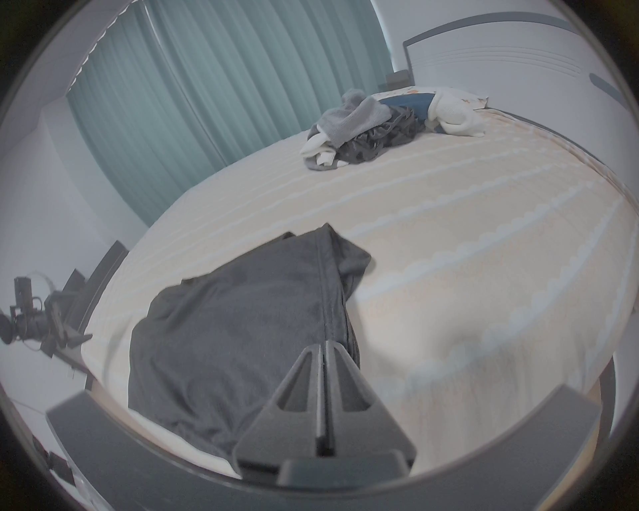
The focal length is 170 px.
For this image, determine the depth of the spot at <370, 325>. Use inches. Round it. Approximately 5 in
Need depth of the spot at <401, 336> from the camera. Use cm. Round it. Approximately 11 cm
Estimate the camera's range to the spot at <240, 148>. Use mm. Approximately 1351 mm
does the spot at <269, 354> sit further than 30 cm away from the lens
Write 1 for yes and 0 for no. 0
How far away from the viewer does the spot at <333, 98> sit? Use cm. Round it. Approximately 111 cm
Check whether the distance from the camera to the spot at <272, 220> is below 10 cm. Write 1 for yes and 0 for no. 0
